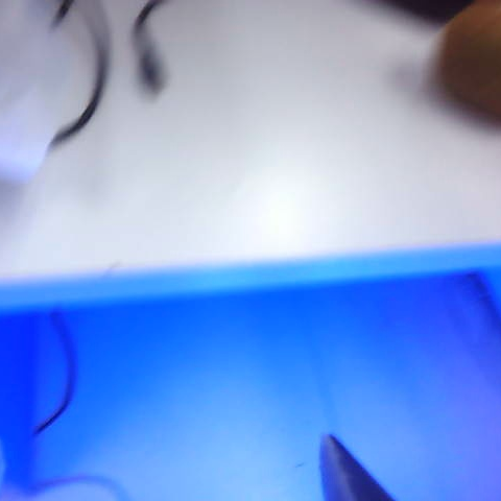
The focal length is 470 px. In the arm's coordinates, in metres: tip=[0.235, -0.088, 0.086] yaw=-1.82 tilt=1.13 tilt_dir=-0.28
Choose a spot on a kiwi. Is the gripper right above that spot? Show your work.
Kiwi: at (485, 57)
Going straight down, the gripper lands at: (158, 499)
Error right in the image ≈ 0.154 m
Error up in the image ≈ 0.202 m
Image right, in the arm's axes = (cos(yaw), sin(yaw)) = (cos(-1.82), sin(-1.82)) = (-0.247, -0.969)
Image up, in the arm's axes = (-sin(yaw), cos(yaw)) = (0.969, -0.247)
Move = error right × image right + error up × image up = 0.154 × (-0.247, -0.969) + 0.202 × (0.969, -0.247) = (0.158, -0.199) m
Target = tip + move = (0.235, -0.088) + (0.158, -0.199) = (0.393, -0.287) m
Distance to move = √(0.158² + (-0.199)²) = 0.254 m
Lined up (within 0.02 m)? 0.254 ≥ 0.02, so no
